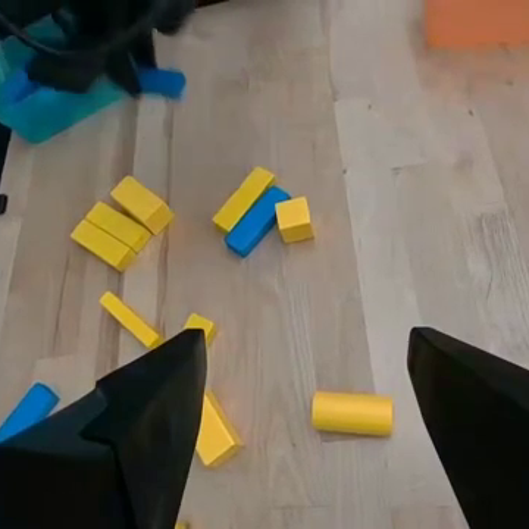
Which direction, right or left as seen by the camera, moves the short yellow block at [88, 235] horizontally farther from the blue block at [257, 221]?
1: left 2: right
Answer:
1
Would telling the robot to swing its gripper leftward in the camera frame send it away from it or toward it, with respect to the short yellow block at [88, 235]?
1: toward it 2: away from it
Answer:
1
